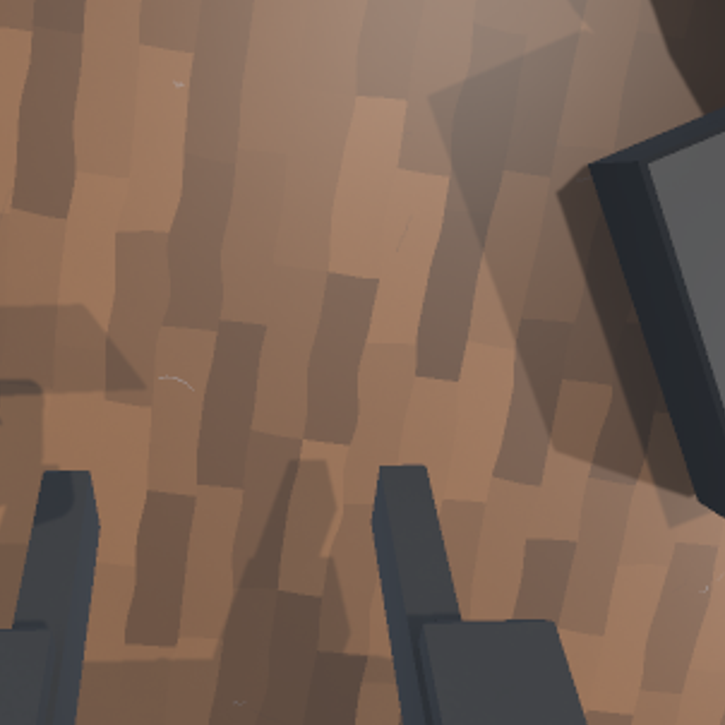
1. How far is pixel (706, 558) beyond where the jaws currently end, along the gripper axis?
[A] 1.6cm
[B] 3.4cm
[A] 1.6cm
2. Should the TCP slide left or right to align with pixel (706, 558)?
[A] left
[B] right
[B] right
